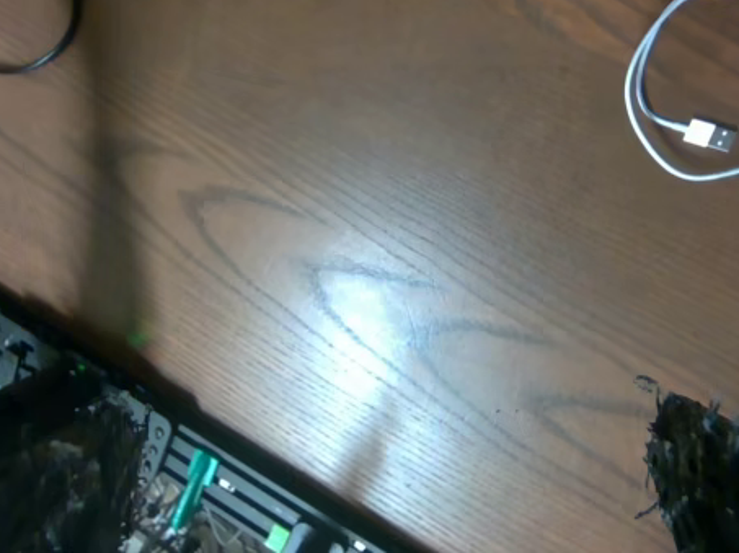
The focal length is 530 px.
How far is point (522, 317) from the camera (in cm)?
36.7
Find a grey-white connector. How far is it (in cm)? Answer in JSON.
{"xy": [710, 136], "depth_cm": 31.3}
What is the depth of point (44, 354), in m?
0.457
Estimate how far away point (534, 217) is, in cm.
35.2
